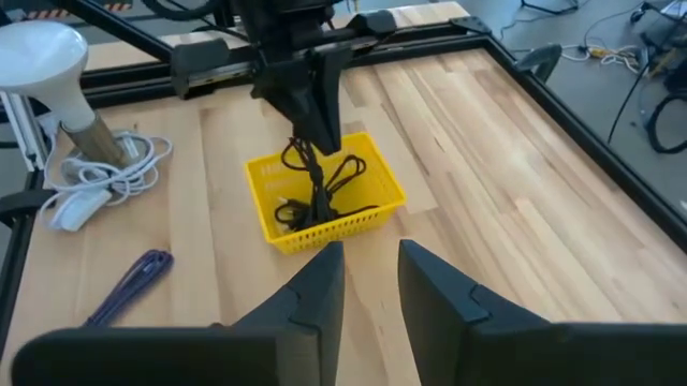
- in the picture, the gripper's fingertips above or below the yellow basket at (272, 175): below
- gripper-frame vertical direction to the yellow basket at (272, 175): down
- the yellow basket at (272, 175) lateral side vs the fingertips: left
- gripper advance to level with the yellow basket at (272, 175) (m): 0.303
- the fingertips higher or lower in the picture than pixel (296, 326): higher
